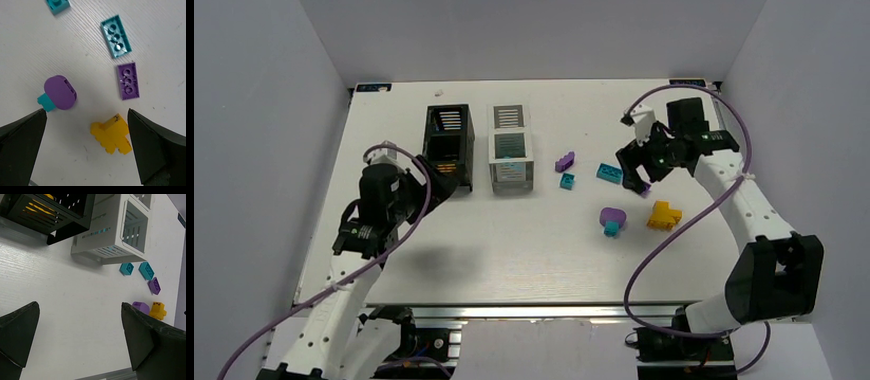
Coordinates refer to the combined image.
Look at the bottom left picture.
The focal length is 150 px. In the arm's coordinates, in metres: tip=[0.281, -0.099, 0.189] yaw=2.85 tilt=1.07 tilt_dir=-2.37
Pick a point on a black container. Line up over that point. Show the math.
Black container: pixel (37, 211)
Where the gripper would land: (20, 296)
Offset right in the image ≈ -0.006 m, ignoring height (the point only appears right of the landing spot because of the viewpoint)
Offset up in the image ≈ 0.124 m
Image right, in the arm's axes = (cos(yaw), sin(yaw)) = (cos(2.85), sin(2.85)) = (-0.958, 0.287)
Image up, in the arm's axes = (-sin(yaw), cos(yaw)) = (-0.287, -0.958)
Move = offset right · image right + offset up · image up = -0.006 · (-0.958, 0.287) + 0.124 · (-0.287, -0.958) = (-0.030, -0.121) m
Target = tip + move = (0.281, -0.099) + (-0.030, -0.121) = (0.251, -0.220) m
Distance to move = √((-0.030)² + (-0.121)²) = 0.125 m
Lined up to begin with (within 0.02 m)? 0.125 ≥ 0.02, so no
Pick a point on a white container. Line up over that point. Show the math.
White container: pixel (119, 229)
Where the gripper would land: (20, 296)
Offset right in the image ≈ 0.116 m
Offset up in the image ≈ 0.116 m
Image right, in the arm's axes = (cos(yaw), sin(yaw)) = (cos(2.85), sin(2.85)) = (-0.958, 0.287)
Image up, in the arm's axes = (-sin(yaw), cos(yaw)) = (-0.287, -0.958)
Move = offset right · image right + offset up · image up = 0.116 · (-0.958, 0.287) + 0.116 · (-0.287, -0.958) = (-0.144, -0.078) m
Target = tip + move = (0.281, -0.099) + (-0.144, -0.078) = (0.137, -0.177) m
Distance to move = √((-0.144)² + (-0.078)²) = 0.164 m
Lined up to begin with (within 0.02 m)? 0.164 ≥ 0.02, so no
